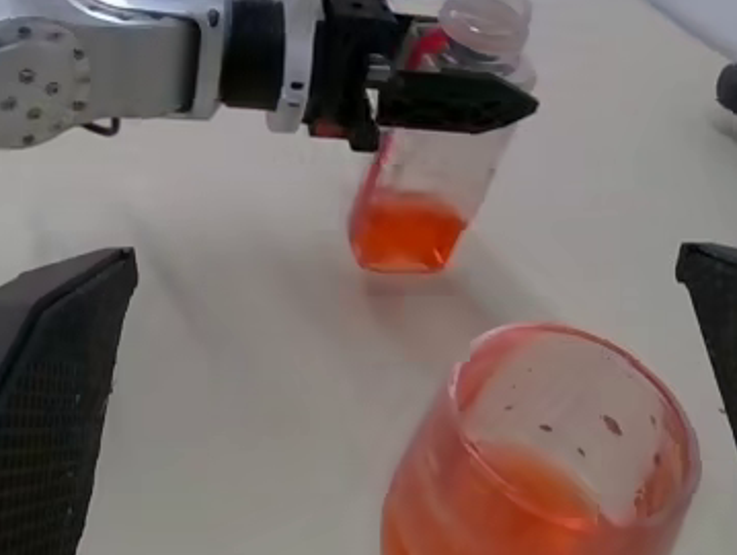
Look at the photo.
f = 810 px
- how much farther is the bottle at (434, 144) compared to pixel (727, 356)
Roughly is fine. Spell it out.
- twenty-nine centimetres
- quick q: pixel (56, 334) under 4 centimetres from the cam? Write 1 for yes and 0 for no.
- 0
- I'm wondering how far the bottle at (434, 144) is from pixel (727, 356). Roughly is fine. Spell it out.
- thirty centimetres
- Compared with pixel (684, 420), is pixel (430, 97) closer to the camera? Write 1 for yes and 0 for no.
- 0
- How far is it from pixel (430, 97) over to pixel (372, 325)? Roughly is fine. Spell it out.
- fourteen centimetres
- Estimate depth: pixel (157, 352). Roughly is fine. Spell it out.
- forty centimetres
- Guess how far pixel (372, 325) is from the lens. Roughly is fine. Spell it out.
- forty-four centimetres
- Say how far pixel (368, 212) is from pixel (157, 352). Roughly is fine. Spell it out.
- thirteen centimetres
